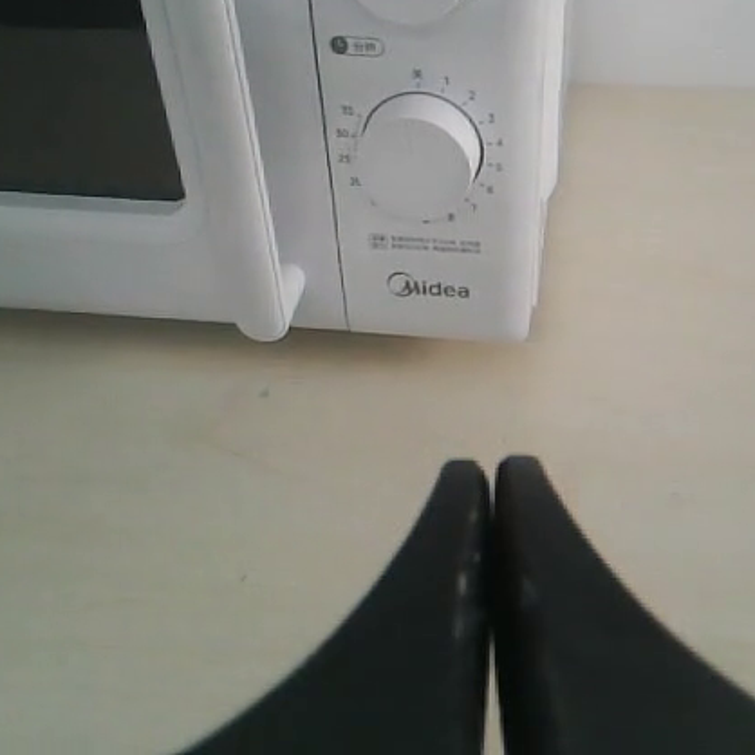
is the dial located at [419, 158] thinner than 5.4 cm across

Yes.

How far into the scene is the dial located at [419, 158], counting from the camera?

31.9 cm.

